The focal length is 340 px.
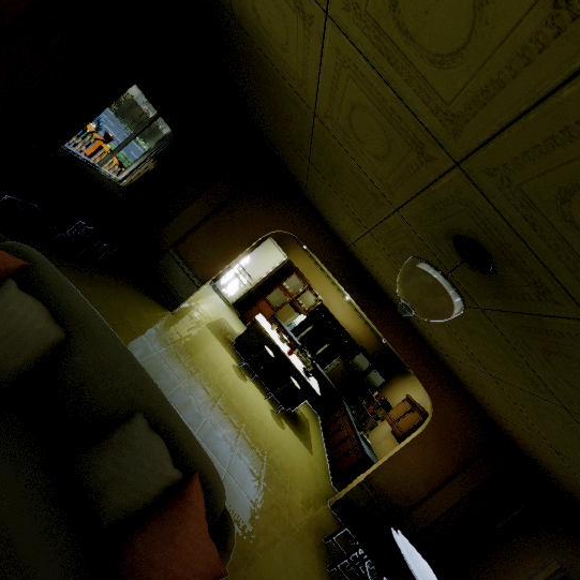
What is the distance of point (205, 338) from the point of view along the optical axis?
611 cm

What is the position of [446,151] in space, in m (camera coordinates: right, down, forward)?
(0.77, -0.69, 1.71)

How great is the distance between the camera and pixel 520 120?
1.25m

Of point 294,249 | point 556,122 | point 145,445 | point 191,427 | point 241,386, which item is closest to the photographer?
point 556,122

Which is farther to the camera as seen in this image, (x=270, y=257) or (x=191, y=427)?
(x=270, y=257)

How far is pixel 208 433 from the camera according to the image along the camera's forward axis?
3873 millimetres

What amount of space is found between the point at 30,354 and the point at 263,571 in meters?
2.80

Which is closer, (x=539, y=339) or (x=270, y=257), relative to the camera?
(x=539, y=339)

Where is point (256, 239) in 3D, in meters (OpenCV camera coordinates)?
(-0.54, -0.82, 5.53)

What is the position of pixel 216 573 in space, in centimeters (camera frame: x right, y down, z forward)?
(-30, 115, 141)

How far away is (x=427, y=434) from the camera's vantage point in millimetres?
5525

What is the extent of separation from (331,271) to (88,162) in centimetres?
371

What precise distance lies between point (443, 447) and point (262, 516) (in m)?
3.30

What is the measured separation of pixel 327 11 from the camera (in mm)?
1713

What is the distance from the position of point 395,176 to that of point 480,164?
31.5 inches

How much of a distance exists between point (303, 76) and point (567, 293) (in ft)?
6.86

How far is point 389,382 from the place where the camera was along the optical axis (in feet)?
32.7

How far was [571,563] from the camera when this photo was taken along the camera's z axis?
14.8 ft

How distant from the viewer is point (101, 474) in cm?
148

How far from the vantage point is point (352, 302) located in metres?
10.0

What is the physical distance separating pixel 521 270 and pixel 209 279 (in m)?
4.46

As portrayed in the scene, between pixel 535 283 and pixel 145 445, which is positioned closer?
pixel 145 445

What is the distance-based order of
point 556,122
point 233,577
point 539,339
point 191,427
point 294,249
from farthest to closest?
1. point 294,249
2. point 191,427
3. point 233,577
4. point 539,339
5. point 556,122
